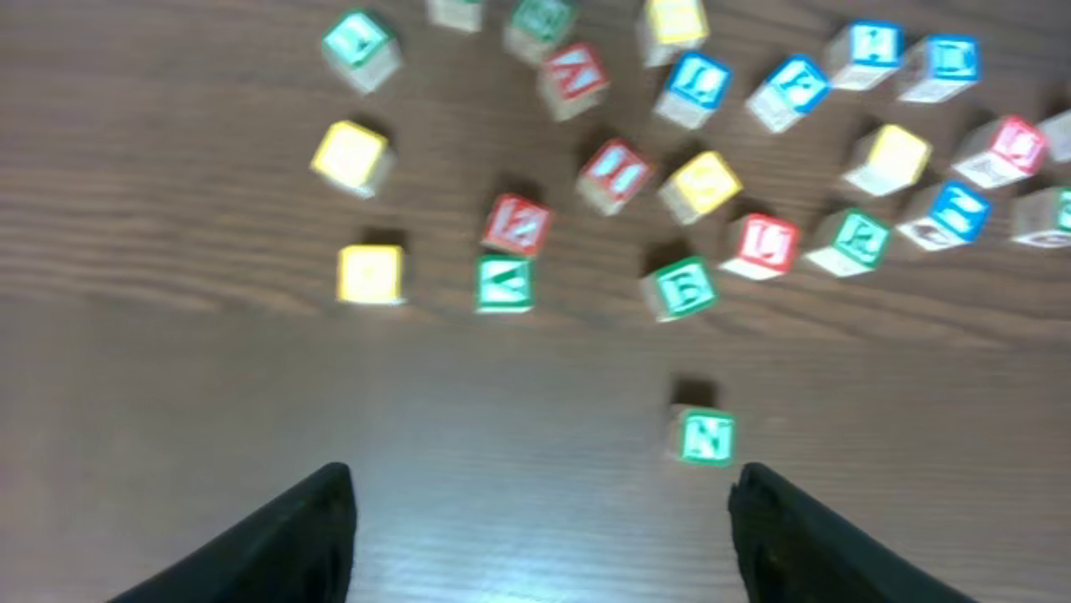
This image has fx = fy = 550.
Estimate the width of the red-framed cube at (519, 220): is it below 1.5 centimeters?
no
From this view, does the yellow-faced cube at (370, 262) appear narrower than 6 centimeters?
yes
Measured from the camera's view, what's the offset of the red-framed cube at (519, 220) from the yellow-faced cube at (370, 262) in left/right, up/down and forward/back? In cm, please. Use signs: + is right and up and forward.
+8.3, +2.5, +0.8
